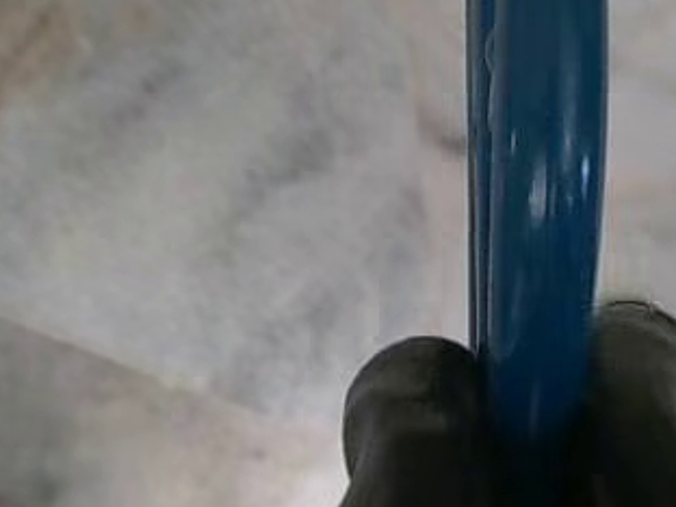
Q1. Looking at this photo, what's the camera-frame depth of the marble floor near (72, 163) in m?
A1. 0.674 metres.

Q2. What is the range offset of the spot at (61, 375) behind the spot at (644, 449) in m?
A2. 0.613 metres.

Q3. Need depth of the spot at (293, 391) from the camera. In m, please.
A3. 0.646 metres.

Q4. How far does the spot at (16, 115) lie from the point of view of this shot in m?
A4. 0.682 metres.

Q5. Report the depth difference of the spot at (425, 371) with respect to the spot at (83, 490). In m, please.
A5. -0.597 metres.

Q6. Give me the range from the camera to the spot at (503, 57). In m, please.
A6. 0.071 metres.

